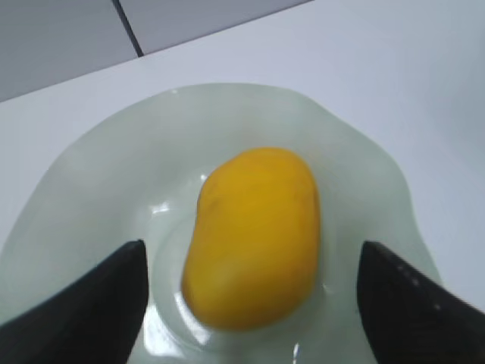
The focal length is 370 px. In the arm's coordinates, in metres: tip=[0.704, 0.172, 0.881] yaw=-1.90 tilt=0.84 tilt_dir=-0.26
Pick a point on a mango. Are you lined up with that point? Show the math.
Mango: pixel (254, 236)
Going straight down, the gripper lands at: (258, 303)
Gap right in the picture ≈ -0.001 m
Gap up in the picture ≈ 0.029 m
Picture right, in the arm's axes = (cos(yaw), sin(yaw)) = (cos(-1.90), sin(-1.90)) = (-0.323, -0.946)
Picture up, in the arm's axes = (-sin(yaw), cos(yaw)) = (0.946, -0.323)
Move = gap right × picture right + gap up × picture up = -0.001 × (-0.323, -0.946) + 0.029 × (0.946, -0.323) = (0.028, -0.008) m
Target = tip + move = (0.704, 0.172) + (0.028, -0.008) = (0.732, 0.164) m
Length of the move = √(0.028² + (-0.008)²) = 0.029 m
Lined up (within 0.02 m)? 0.029 ≥ 0.02, so no
